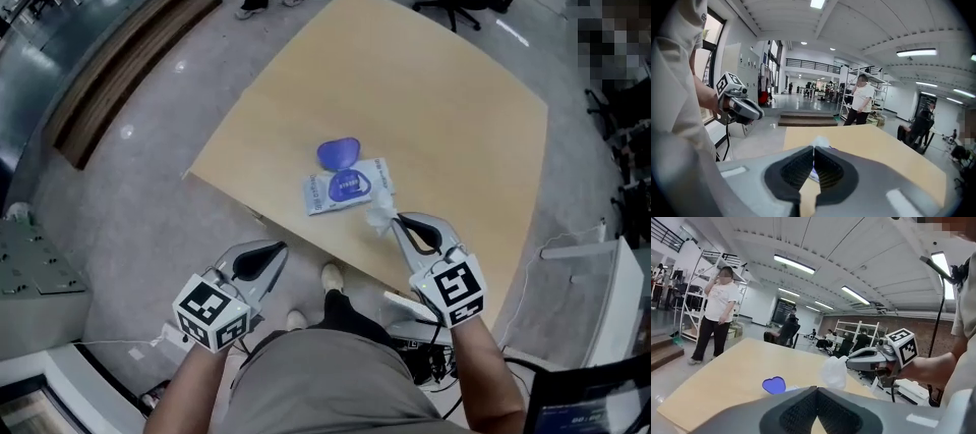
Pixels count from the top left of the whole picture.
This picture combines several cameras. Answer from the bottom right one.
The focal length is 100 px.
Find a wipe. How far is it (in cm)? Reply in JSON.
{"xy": [835, 372], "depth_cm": 26.4}
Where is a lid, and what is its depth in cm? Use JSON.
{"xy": [774, 385], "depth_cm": 37.1}
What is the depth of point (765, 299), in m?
5.511
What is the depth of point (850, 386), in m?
0.693
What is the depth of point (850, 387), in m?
0.670
